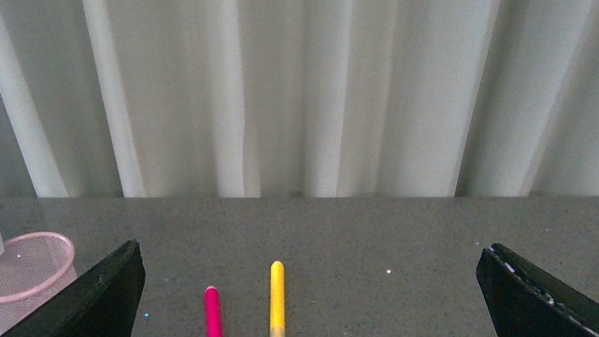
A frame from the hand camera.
1. how much to move the arm left or right and up or down so it lines up with the pink pen located at x=212, y=297
Report lengths in mm.
The alignment correction needed for the pink pen located at x=212, y=297 in the end effector's frame is 73 mm left and 283 mm down.
2. what is distance of the pink pen located at x=212, y=297 to the camera
Report lengths in mm.
The camera sees the pink pen located at x=212, y=297 at a depth of 449 mm.
